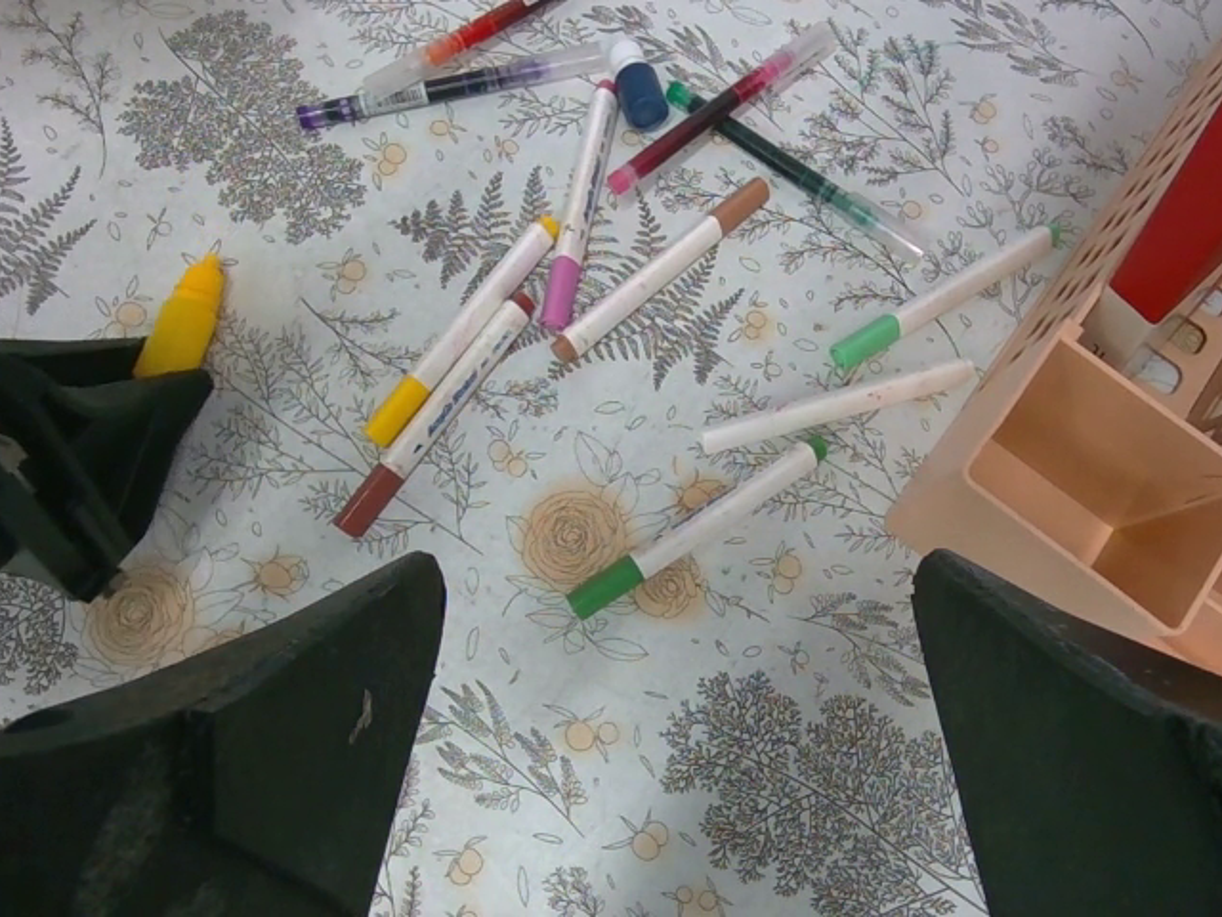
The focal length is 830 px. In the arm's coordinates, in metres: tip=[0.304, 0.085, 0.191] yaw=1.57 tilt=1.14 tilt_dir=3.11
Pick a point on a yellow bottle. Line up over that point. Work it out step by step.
Yellow bottle: at (188, 319)
Going straight down, the gripper lands at: (658, 636)
Error right in the image ≈ -0.194 m
Error up in the image ≈ 0.126 m
Image right, in the arm's axes = (cos(yaw), sin(yaw)) = (cos(1.57), sin(1.57)) = (0.001, 1.000)
Image up, in the arm's axes = (-sin(yaw), cos(yaw)) = (-1.000, 0.001)
Move = error right × image right + error up × image up = -0.194 × (0.001, 1.000) + 0.126 × (-1.000, 0.001) = (-0.126, -0.194) m
New position = tip + move = (0.304, 0.085) + (-0.126, -0.194) = (0.178, -0.109) m
Distance to move = √((-0.126)² + (-0.194)²) = 0.231 m
Lined up already (within 0.02 m)? 0.231 ≥ 0.02, so no
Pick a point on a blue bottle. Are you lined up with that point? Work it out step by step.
Blue bottle: at (642, 104)
Going straight down, the gripper lands at: (658, 636)
Error right in the image ≈ -0.008 m
Error up in the image ≈ 0.233 m
Image right, in the arm's axes = (cos(yaw), sin(yaw)) = (cos(1.57), sin(1.57)) = (0.001, 1.000)
Image up, in the arm's axes = (-sin(yaw), cos(yaw)) = (-1.000, 0.001)
Move = error right × image right + error up × image up = -0.008 × (0.001, 1.000) + 0.233 × (-1.000, 0.001) = (-0.233, -0.008) m
New position = tip + move = (0.304, 0.085) + (-0.233, -0.008) = (0.071, 0.077) m
Distance to move = √((-0.233)² + (-0.008)²) = 0.233 m
Lined up (within 0.02 m)? 0.233 ≥ 0.02, so no
